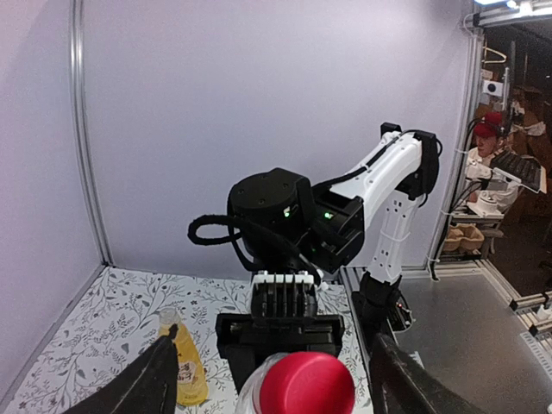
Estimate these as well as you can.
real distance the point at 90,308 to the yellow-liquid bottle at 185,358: 41.5 centimetres
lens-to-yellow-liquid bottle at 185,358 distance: 38.0 centimetres
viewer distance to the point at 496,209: 115.1 centimetres
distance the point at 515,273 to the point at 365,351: 249.0 centimetres
